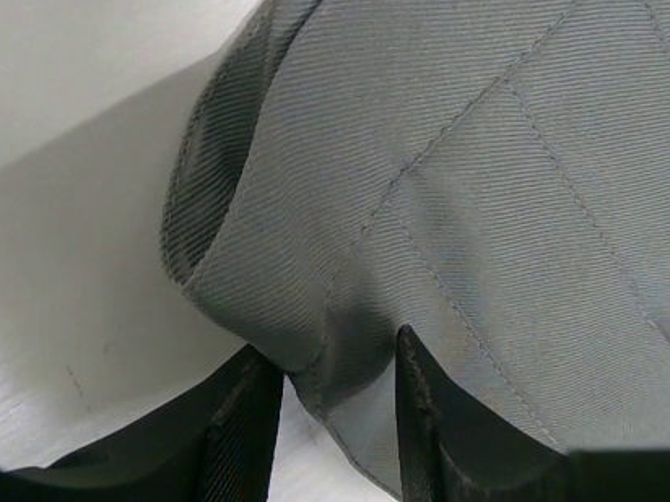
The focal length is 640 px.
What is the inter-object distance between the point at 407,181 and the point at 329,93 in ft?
0.089

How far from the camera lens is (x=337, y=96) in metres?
0.125

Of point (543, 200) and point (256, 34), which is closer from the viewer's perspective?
point (256, 34)

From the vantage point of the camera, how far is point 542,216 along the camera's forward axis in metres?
0.155

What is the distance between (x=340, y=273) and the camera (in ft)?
0.456

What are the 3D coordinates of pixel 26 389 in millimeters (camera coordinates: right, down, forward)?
(-61, 27, 128)

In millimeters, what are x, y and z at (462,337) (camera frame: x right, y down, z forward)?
(32, 22, 158)

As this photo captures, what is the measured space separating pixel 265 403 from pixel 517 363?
7.8 centimetres

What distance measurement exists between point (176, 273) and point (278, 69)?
0.045 metres

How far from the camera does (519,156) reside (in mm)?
147

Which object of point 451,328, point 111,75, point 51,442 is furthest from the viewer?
point 451,328

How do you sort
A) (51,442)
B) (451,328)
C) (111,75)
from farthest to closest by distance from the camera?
(451,328)
(51,442)
(111,75)

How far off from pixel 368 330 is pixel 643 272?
83 mm

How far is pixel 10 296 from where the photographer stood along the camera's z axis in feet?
0.391

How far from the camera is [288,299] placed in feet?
0.433

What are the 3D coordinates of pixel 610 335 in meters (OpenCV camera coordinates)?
(0.078, 0.024, 0.176)

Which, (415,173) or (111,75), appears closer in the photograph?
(111,75)

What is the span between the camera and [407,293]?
147mm

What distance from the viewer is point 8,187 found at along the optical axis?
11.2 cm

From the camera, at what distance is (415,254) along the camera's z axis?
0.145 metres

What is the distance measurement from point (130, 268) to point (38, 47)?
4.4 centimetres

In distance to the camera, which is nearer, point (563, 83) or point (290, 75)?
point (290, 75)

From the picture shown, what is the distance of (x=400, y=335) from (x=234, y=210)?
0.044m
